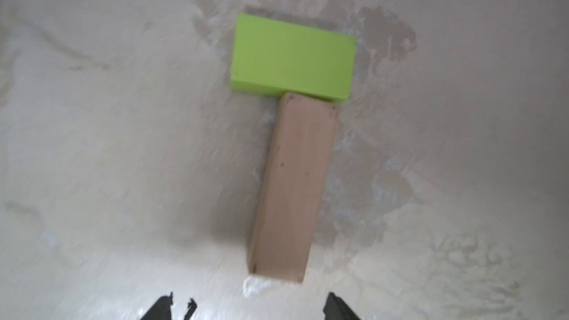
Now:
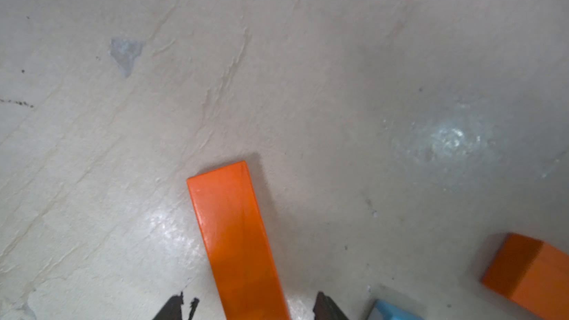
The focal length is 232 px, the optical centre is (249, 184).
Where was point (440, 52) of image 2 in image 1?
out of view
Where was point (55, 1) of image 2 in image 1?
out of view
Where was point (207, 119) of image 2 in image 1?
out of view
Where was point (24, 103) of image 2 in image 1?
out of view
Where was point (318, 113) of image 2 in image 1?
out of view
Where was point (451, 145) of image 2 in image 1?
out of view
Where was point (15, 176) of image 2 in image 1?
out of view
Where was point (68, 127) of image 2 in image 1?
out of view
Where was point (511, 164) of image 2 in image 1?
out of view
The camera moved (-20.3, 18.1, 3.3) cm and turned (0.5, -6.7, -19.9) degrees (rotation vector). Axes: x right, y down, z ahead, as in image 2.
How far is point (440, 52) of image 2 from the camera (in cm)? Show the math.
Match in image 1: out of view, so can't triangulate
Depth by eye ≈ 11.0 cm
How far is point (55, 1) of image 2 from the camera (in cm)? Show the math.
Match in image 1: out of view, so can't triangulate
Depth by eye ≈ 11.5 cm
